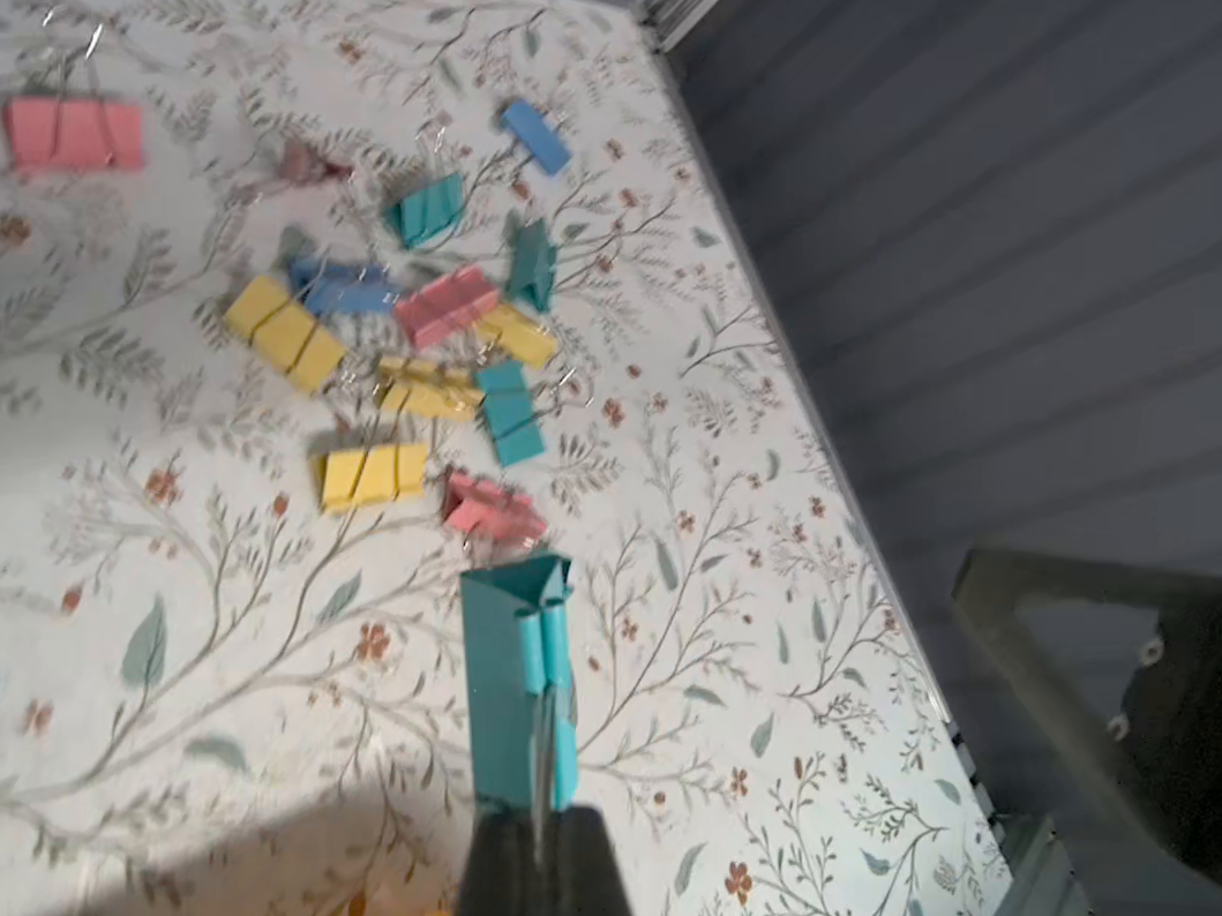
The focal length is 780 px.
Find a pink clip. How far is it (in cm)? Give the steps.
Position in the image: (456, 298)
Opposite edges: (404, 328), (492, 284)
Apparent size = √((492 - 404)² + (328 - 284)²) = 98 px
Physical size ≈ 5.1 cm
Depth = focal length × physical size / apparent size = 780 × 5.1 / 98 = 40.6 cm
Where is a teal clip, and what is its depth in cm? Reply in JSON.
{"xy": [426, 216], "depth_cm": 43.0}
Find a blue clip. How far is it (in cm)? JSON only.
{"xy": [495, 644], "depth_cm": 9.7}
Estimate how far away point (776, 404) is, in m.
0.592
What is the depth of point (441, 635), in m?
0.360
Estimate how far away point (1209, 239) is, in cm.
49.1
